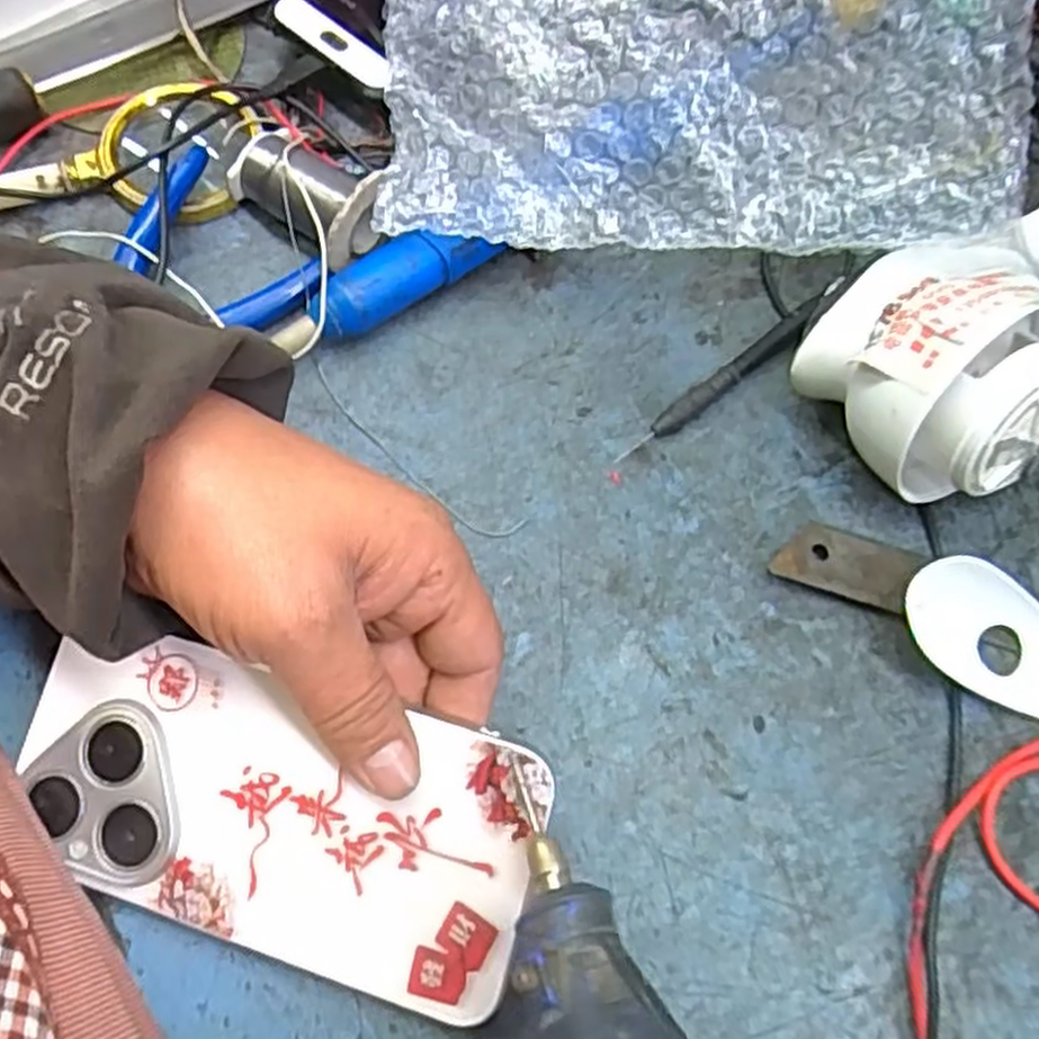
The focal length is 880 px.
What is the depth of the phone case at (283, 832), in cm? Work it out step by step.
Opposite edges: (25, 737), (524, 903)
Physical size ~ 15.6 cm
Size in pixels = sqrt((524 - 25)**2 + (903 - 737)**2) = 526 px
Distance = focal length * physical size / size in pixels = 880 * 15.6 / 526 = 26.1 cm
